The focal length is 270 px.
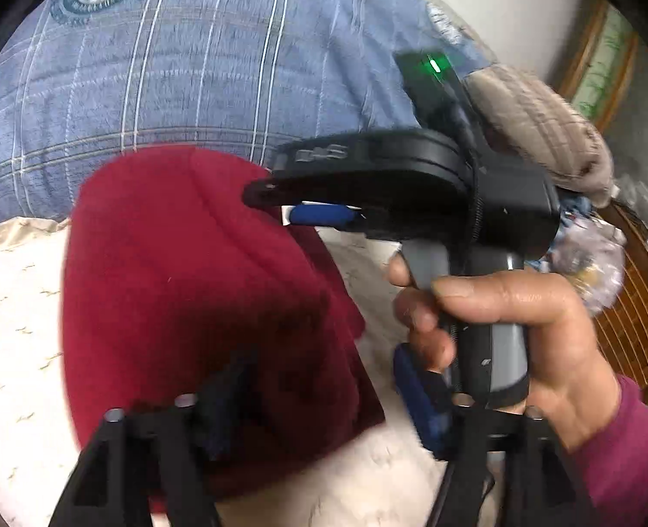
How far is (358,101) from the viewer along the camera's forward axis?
0.320 metres

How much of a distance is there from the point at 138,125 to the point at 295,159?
226mm

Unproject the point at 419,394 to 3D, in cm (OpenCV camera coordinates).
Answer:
(3.5, 4.7, 8.3)

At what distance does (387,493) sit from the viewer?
0.123 metres

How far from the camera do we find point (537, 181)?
69 mm

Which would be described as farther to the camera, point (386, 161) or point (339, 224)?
point (339, 224)

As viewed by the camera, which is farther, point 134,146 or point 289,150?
point 134,146

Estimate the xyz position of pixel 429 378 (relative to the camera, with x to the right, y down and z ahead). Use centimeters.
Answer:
(4.0, 4.3, 8.8)

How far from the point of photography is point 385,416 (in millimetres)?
164

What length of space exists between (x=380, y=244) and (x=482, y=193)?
234 mm

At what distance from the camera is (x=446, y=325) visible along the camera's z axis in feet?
0.345

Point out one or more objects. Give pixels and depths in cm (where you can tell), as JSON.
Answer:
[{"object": "grey-brown padded cloth", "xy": [536, 126]}, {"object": "dark red garment", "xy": [182, 295]}, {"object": "cream leaf-print sheet", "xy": [13, 329]}, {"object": "big blue plaid quilt", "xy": [169, 83], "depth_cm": 19.7}]

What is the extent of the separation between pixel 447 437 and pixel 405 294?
67mm

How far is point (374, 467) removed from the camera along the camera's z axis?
136mm

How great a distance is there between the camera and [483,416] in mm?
65

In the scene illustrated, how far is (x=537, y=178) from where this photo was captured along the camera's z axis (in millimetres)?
69

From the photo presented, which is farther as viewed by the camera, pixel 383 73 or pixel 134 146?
pixel 383 73
